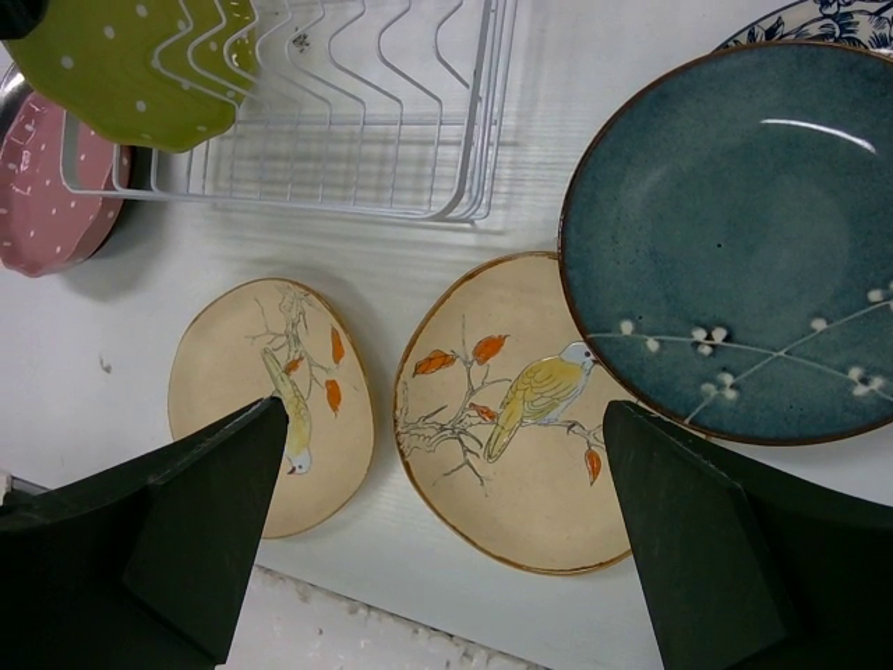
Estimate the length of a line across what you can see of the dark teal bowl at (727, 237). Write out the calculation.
Actual span ≈ 20.6 cm
Edges: (726, 50), (726, 437)
Span in pixels = 437 - 50 = 387 px
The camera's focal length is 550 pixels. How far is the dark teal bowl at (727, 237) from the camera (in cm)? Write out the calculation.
Depth = focal length × actual span / span in pixels = 550 × 20.6 / 387 = 29.3 cm
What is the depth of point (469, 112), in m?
0.367
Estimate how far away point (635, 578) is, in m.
0.347
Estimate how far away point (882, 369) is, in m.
0.270
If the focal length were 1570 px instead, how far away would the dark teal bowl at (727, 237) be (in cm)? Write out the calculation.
Depth = focal length × actual span / span in pixels = 1570 × 20.6 / 387 = 83.6 cm
